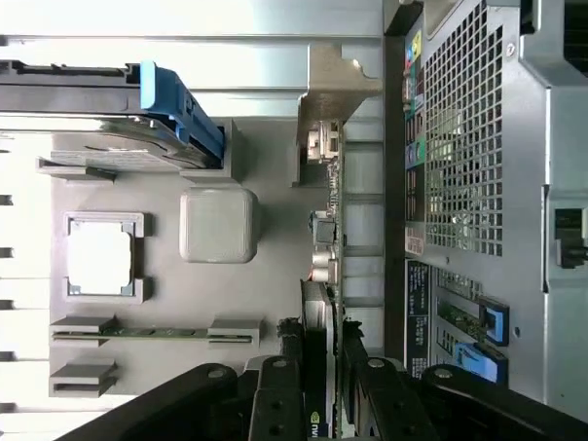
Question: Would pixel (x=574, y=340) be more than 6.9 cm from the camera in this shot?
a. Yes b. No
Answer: a.

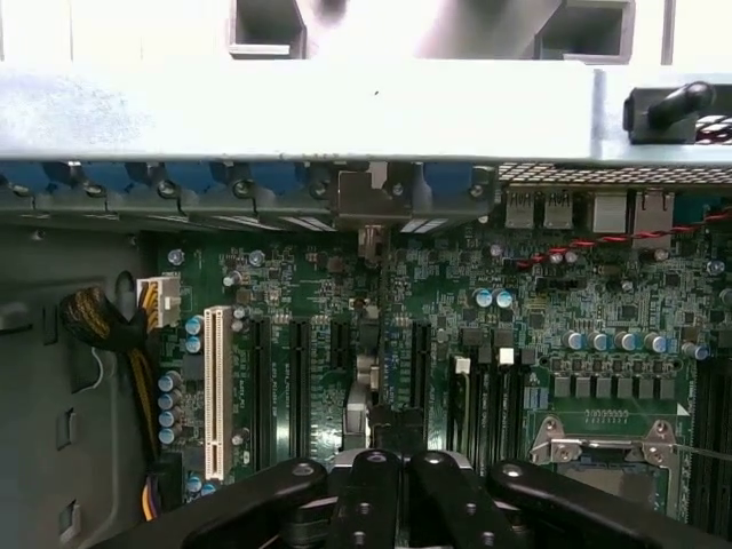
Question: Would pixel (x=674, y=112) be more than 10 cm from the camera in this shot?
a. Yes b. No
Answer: b.

